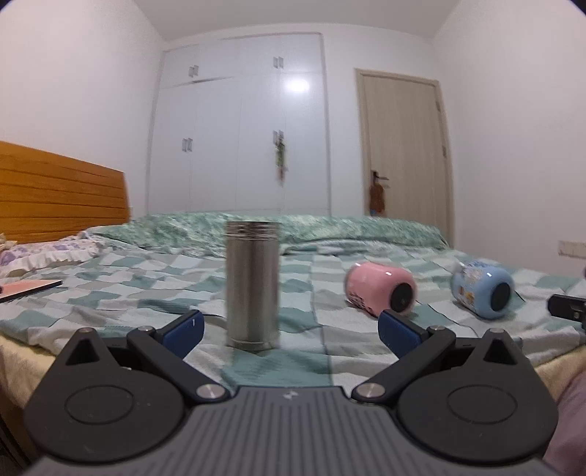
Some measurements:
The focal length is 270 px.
Q: Locate the pink cup and estimate the distance from the camera (feet). (Use "null" if it's out of view.)
A: (381, 290), 1.2 feet
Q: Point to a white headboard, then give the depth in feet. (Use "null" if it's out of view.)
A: null
Q: Checking: how far is the spot at (131, 151) from my camera right now?
A: 6.8 feet, roughly.
Q: Where in the image do you see a steel cup, and how far from the camera (in feet)? (Use "null" if it's out of view.)
A: (252, 285), 0.9 feet
Q: Work out which of the spot at (190, 153) and the wooden headboard is closer to the camera. (Use "null" if it's out of view.)
A: The wooden headboard sits closer.
